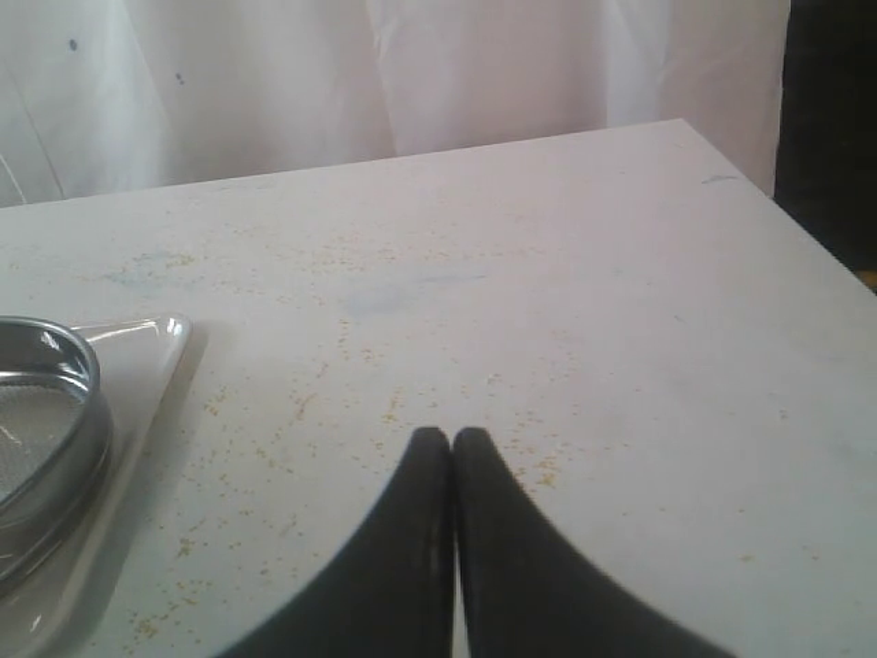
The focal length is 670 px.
[request] How much left-right adjustment before the fingers are lined up with the sieve? A rough figure will do.
[reply] 9 in left
[request] The sieve: still ahead of the fingertips after they advance 5.7 in in the direction they face? Answer yes or no.
[reply] yes
